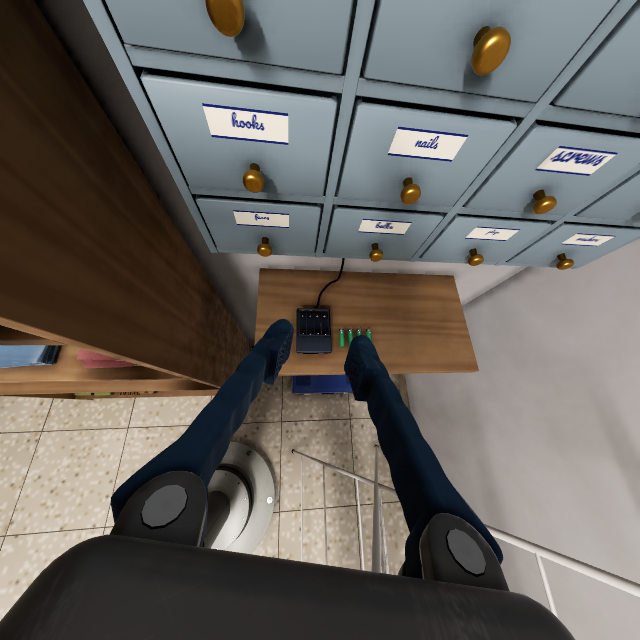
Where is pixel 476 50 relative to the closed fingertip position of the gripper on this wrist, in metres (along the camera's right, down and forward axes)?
(0.088, -0.173, -0.044)

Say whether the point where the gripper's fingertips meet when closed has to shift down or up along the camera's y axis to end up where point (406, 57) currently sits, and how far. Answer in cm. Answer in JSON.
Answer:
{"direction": "up", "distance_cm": 18.5}

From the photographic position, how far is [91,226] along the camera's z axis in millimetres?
282

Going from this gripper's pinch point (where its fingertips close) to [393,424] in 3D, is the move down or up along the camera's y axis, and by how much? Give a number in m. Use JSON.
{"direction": "down", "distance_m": 0.026}

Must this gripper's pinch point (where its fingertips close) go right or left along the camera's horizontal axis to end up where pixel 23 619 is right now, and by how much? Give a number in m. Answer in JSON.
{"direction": "left", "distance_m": 0.041}

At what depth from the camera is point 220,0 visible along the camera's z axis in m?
0.110

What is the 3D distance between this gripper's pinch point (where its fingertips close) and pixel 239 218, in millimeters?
185

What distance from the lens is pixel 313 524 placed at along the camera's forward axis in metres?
1.196

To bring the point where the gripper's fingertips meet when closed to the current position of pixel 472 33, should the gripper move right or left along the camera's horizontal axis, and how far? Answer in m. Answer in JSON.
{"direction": "right", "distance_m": 0.090}

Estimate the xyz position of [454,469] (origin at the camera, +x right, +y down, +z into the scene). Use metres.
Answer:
(0.582, 0.647, 1.009)

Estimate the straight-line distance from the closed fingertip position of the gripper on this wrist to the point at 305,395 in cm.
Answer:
131.6

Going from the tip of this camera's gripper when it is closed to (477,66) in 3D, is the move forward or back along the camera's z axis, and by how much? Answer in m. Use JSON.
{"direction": "back", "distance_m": 0.041}

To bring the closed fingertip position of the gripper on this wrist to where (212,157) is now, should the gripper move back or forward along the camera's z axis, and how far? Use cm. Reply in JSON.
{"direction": "forward", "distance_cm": 2.4}

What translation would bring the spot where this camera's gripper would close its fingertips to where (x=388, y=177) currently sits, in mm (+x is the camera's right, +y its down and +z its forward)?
(65, -156, 47)

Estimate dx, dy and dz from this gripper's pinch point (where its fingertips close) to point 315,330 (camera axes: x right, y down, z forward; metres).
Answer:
(-0.011, 0.006, 0.425)

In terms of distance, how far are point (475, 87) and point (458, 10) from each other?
45 mm

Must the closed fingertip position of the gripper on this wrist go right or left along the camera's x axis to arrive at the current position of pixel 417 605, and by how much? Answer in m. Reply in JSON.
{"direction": "right", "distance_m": 0.018}

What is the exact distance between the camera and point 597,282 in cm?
54.4

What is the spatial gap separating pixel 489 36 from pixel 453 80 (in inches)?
1.27

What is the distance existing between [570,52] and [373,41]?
0.125 m
